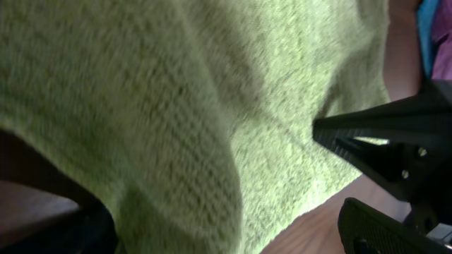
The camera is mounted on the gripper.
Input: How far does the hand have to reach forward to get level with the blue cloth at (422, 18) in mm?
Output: 241 millimeters more.
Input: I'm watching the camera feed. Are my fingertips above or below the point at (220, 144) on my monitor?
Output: In the frame, the fingertips are below the point at (220, 144).
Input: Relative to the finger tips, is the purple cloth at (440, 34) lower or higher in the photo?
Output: In the photo, the purple cloth at (440, 34) appears higher than the finger tips.
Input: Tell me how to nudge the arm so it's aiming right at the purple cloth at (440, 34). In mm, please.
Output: 280 millimeters right and 50 millimeters up, then it's aligned.
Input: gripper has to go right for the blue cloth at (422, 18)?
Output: Yes
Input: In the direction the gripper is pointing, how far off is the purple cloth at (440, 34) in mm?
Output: 252 millimeters more.
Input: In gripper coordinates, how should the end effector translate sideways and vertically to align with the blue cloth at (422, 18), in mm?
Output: To center the blue cloth at (422, 18) on the tool axis, the gripper moves 241 millimeters right and 70 millimeters up.
